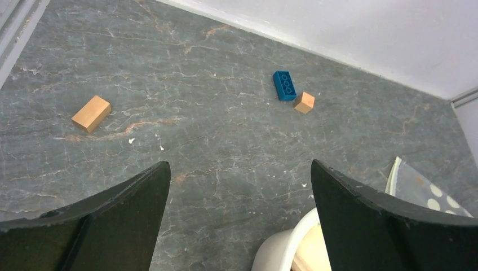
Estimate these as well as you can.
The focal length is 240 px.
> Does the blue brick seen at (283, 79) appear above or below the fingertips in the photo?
The blue brick seen at (283, 79) appears above the fingertips in the photo.
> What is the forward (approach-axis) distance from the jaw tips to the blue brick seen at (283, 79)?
I'd say 0.343 m.
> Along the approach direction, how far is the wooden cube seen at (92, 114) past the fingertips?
I'd say 0.169 m.
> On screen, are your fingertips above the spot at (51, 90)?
No.
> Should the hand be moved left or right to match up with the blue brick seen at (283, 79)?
The blue brick seen at (283, 79)? right.
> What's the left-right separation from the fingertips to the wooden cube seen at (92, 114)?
Best guess: 0.216 m left.
